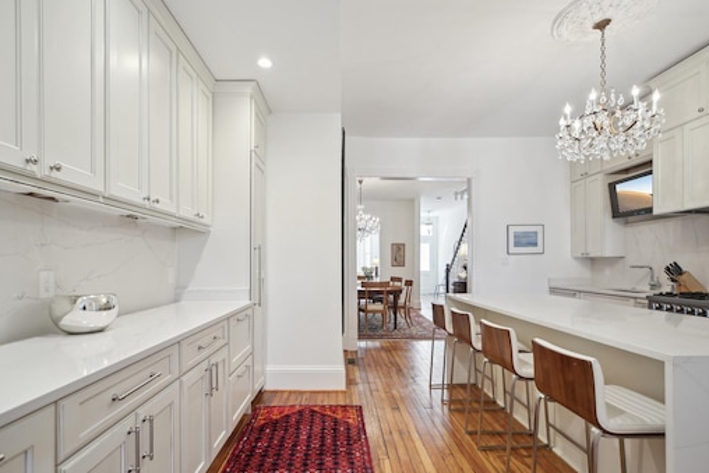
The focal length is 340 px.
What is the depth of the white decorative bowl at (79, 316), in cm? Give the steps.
Edge pixels: (49, 314), (118, 311)
Physical size: about 28.0 cm
Size in pixels = sqrt((118 - 49)^2 + (314 - 311)^2) = 69 px
Distance from the camera = focal length * physical size / size in pixels = 340 * 28.0 / 69 = 138.0 cm
